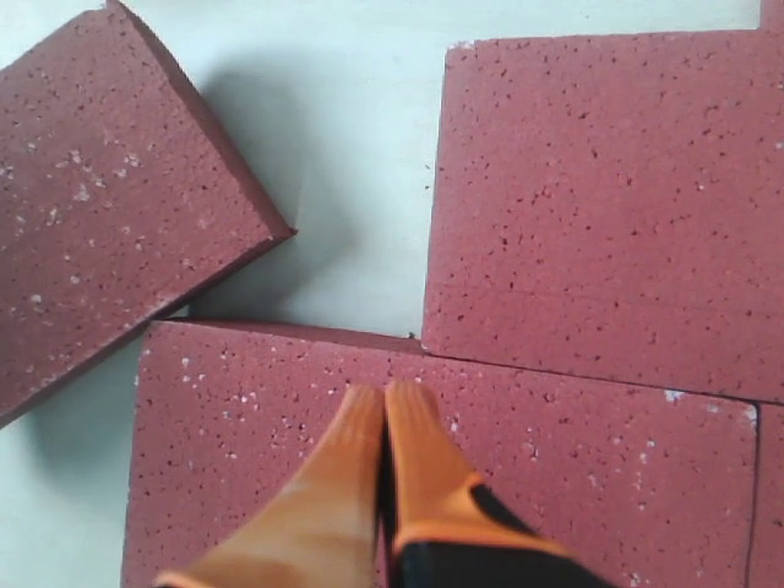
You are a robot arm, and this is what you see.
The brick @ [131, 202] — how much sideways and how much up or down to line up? 3.9 inches to the left and 0.5 inches up to line up with the brick @ [131, 202].
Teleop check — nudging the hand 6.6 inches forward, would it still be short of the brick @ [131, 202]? No
